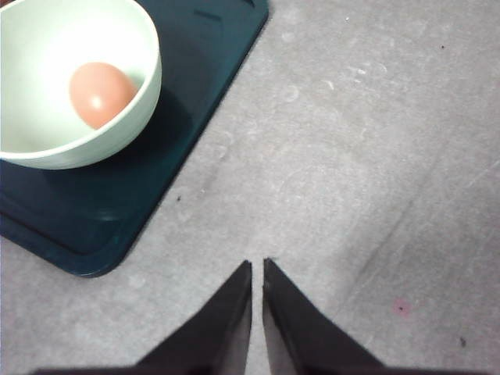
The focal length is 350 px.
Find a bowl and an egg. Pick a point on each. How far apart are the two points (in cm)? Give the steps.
Bowl: at (51, 37), depth ~ 25.0 cm
Egg: at (101, 90), depth ~ 22.8 cm
Difference in the image plane ~ 6.3 cm
Depth difference = 25.0 - 22.8 = 2.2 cm
Distance = sqrt(difference in the image plane**2 + depth difference**2) = sqrt(6.3**2 + 2.2**2) = 6.7 cm
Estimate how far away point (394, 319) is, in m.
0.210
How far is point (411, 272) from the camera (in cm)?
21.9
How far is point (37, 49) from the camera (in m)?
0.249
